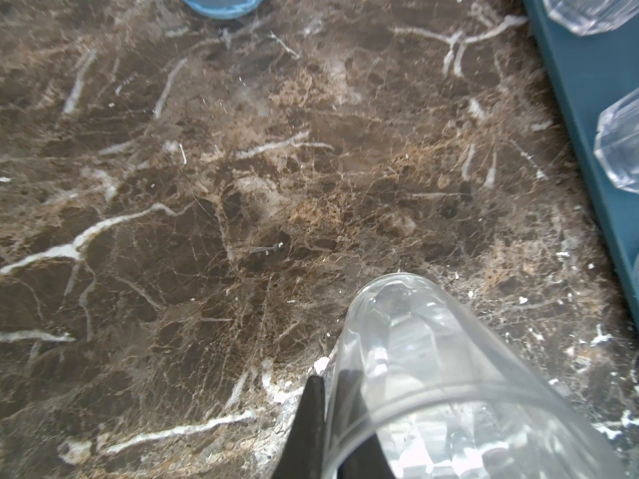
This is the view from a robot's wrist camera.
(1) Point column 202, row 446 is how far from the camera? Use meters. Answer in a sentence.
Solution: The z-distance from the camera to point column 202, row 446 is 0.153 m.
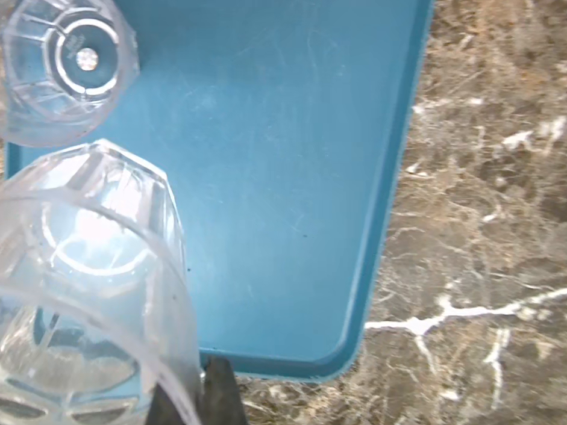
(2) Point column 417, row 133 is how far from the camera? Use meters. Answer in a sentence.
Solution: The z-distance from the camera to point column 417, row 133 is 0.314 m.
